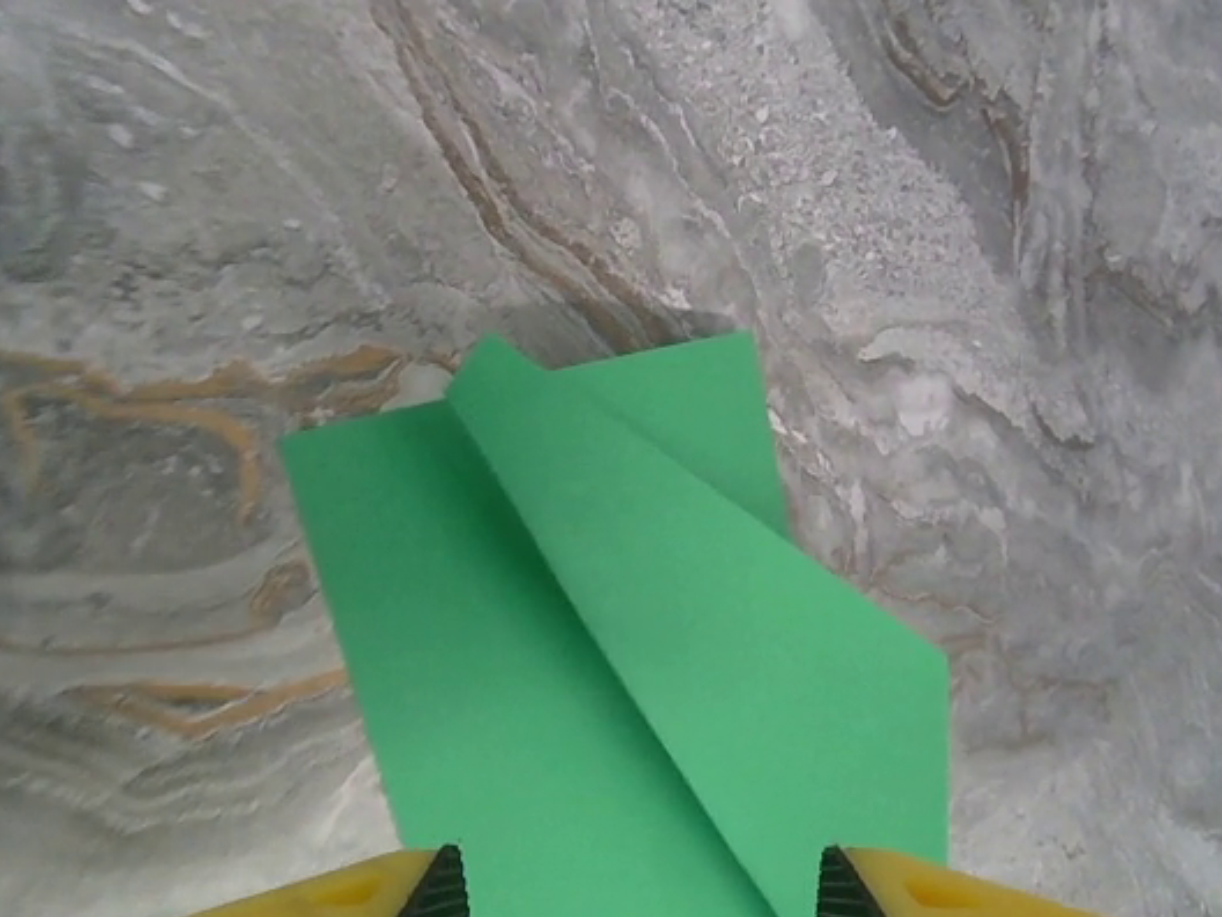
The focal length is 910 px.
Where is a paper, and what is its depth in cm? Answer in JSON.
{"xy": [621, 693], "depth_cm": 15.9}
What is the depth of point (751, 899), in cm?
17.7
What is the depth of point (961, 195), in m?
0.235
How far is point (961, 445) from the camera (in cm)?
23.4
